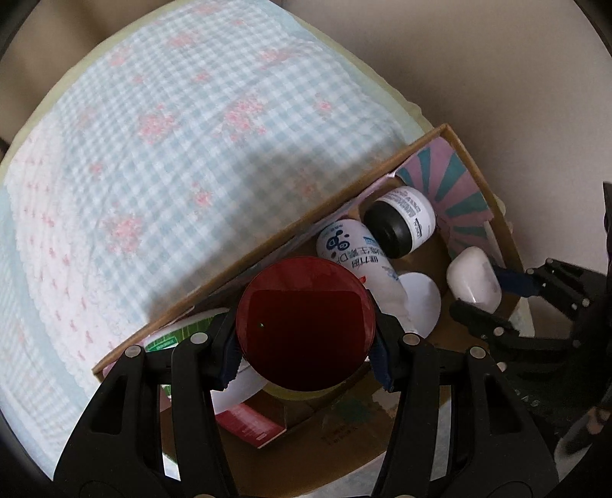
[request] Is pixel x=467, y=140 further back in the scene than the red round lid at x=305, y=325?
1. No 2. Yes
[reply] 2.
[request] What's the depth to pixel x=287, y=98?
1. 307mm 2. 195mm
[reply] 2.
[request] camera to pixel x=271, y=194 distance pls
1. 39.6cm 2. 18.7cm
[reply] 2.
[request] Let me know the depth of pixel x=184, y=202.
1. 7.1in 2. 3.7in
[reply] 1.
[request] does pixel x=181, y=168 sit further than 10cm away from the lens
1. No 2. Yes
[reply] 2.
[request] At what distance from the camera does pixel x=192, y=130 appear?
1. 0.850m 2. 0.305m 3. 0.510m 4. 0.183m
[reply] 4.
